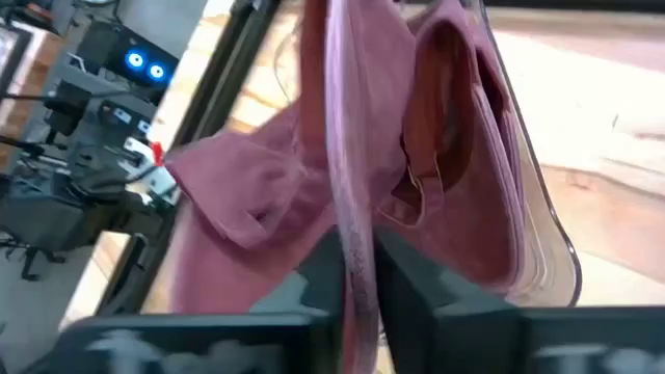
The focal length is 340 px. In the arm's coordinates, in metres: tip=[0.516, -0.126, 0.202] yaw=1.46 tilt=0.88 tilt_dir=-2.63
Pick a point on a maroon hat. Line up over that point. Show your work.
Maroon hat: pixel (348, 223)
Where the gripper would land: (474, 272)
Offset right in the picture ≈ 0.010 m (as if seen from straight overhead; perspective puts the point's pixel left of the landing spot)
Offset up in the picture ≈ 0.001 m
Picture right, in the arm's axes = (cos(yaw), sin(yaw)) = (cos(1.46), sin(1.46)) = (0.111, 0.994)
Picture up, in the arm's axes = (-sin(yaw), cos(yaw)) = (-0.994, 0.111)
Move = offset right × picture right + offset up × picture up = 0.010 × (0.111, 0.994) + 0.001 × (-0.994, 0.111) = (0.000, 0.010) m
Goal = tip + move = (0.516, -0.126) + (0.000, 0.010) = (0.516, -0.116) m
Distance to move = √(0.000² + 0.010²) = 0.010 m
Lined up to begin with (within 0.02 m)? 0.010 < 0.02, so yes
